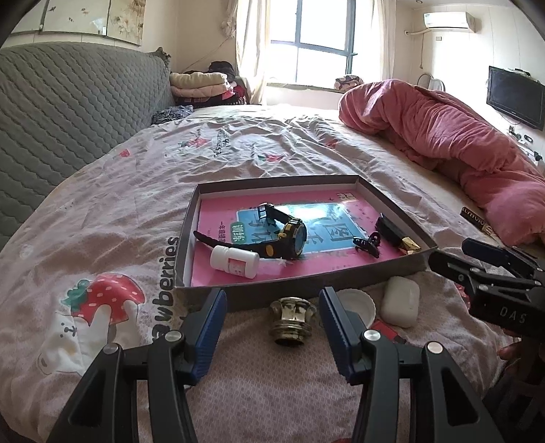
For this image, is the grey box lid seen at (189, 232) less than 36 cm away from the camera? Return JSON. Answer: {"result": true}
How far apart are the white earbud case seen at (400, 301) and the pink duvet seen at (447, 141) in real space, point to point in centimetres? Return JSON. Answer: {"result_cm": 56.7}
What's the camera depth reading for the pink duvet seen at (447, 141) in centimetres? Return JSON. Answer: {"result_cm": 47.1}
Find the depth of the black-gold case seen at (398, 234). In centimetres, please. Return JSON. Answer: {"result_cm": 26.0}
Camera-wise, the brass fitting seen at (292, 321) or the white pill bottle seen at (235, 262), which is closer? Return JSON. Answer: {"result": "brass fitting"}
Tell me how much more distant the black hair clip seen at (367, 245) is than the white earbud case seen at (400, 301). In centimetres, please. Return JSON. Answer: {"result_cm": 6.4}
